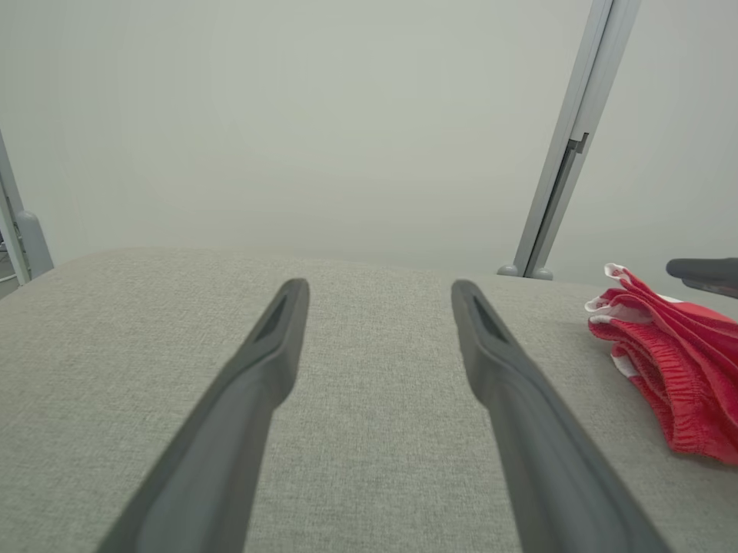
Estimate the distance between the camera and point (184,204). Answer in a sentence. -> The distance from the camera to point (184,204) is 71.8 cm.
In three-dimensional space, how far apart are point (478,362) and point (143,166)? Answer in a sentence. -> The straight-line distance between point (478,362) and point (143,166) is 77.2 cm.
What's the distance from my viewpoint to point (708,333)? Answer in a sentence. -> In camera coordinates, point (708,333) has a depth of 23.5 cm.
Does the gap between the lens and point (143,166) exceed 30 cm? Reply YES or NO. -> YES
Point (478,362) closer than point (31,506)? Reply YES or NO. -> YES
How far is it from point (670,529) over to point (546,392)? Answer in a sentence. -> Measured point to point, point (670,529) and point (546,392) are 20.7 cm apart.
Distance of point (670,529) from the lens? Answer in a sentence. -> The picture puts point (670,529) at a depth of 18.6 cm.
